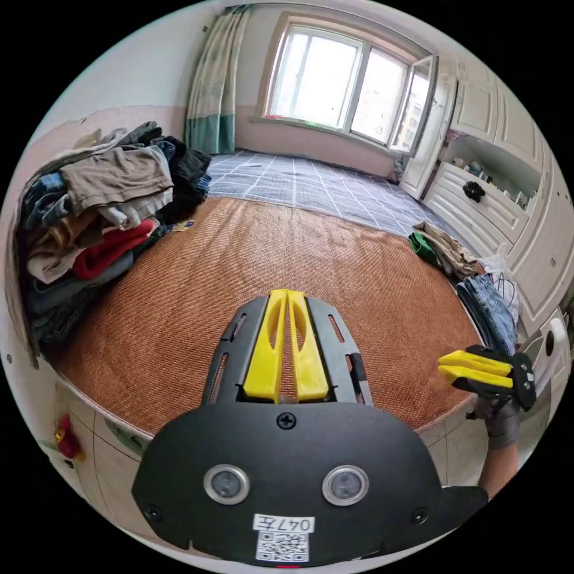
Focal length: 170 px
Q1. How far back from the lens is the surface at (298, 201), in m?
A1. 1.539m

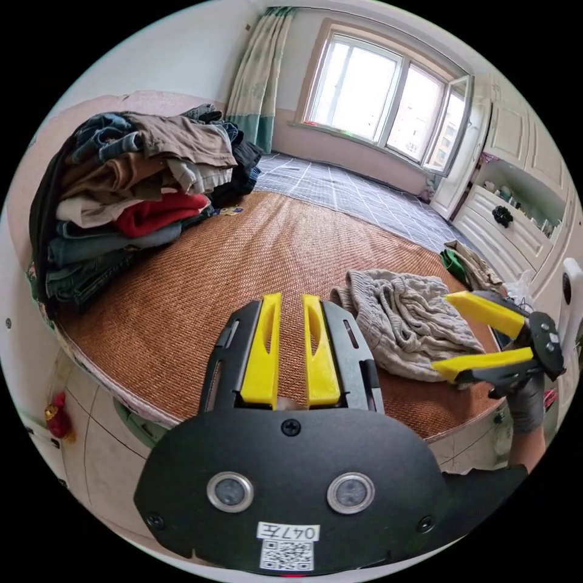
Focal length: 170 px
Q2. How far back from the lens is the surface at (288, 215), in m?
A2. 1.155m

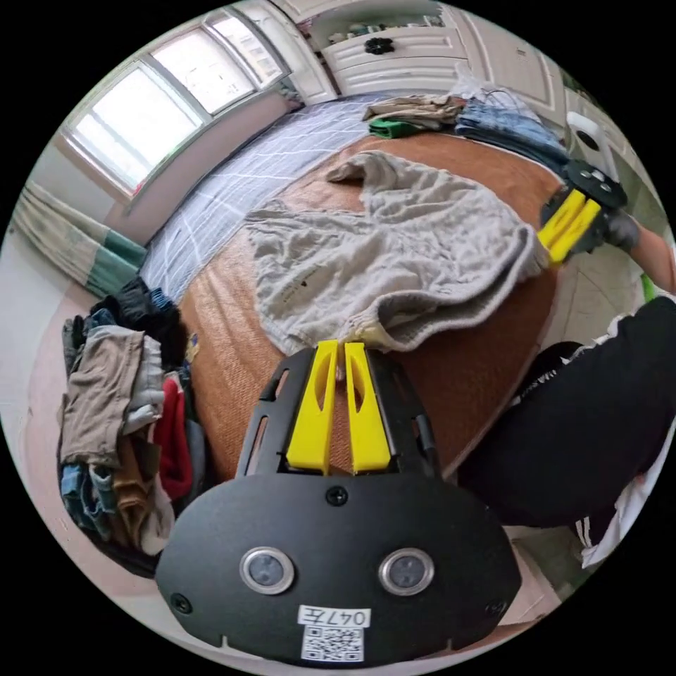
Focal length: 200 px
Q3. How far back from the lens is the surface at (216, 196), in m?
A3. 1.776m

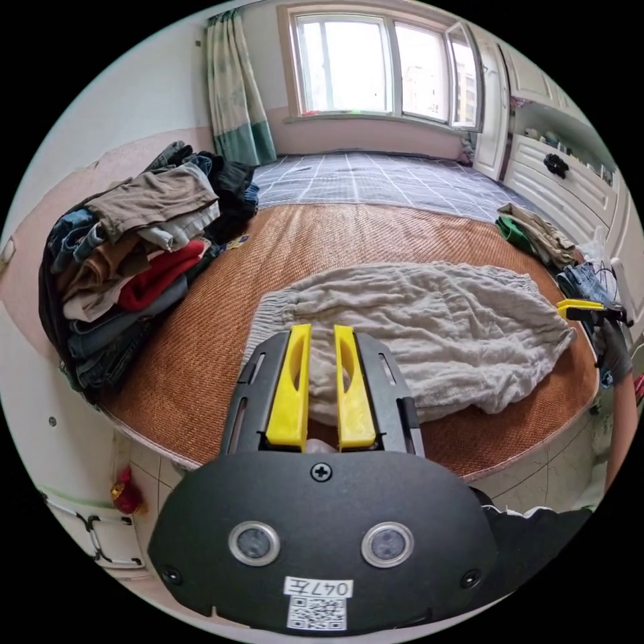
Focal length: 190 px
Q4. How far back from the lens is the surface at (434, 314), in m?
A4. 0.534m

